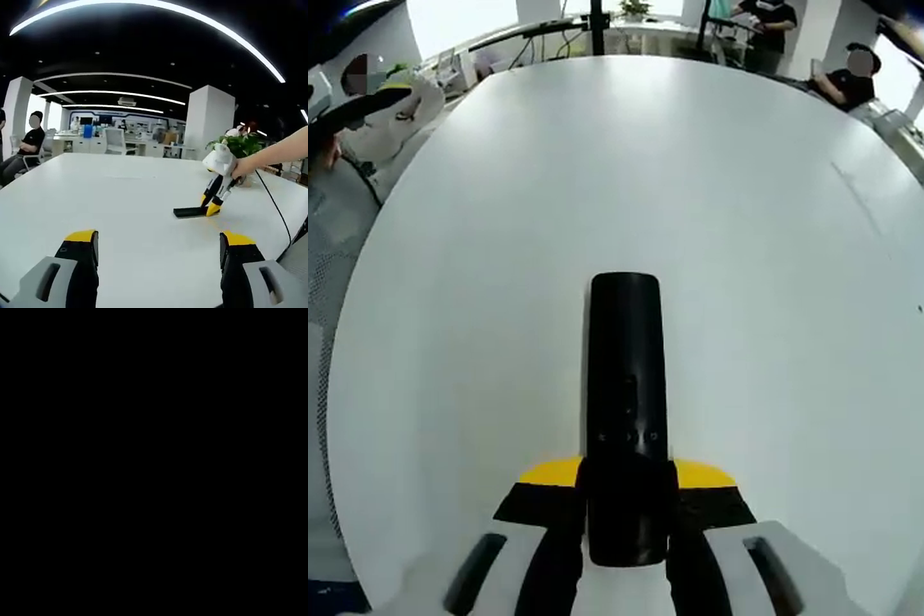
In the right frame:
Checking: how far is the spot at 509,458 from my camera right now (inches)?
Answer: Close to 4.8in.
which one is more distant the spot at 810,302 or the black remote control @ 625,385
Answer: The spot at 810,302, it's more distant.
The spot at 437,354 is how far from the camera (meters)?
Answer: I'd estimate 0.146m.
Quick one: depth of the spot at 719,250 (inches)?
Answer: 6.8in or so.
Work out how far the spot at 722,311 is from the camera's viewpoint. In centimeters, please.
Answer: Its depth is about 15.5cm.
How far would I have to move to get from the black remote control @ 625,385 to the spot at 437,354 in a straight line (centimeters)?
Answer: I get 12.2cm.
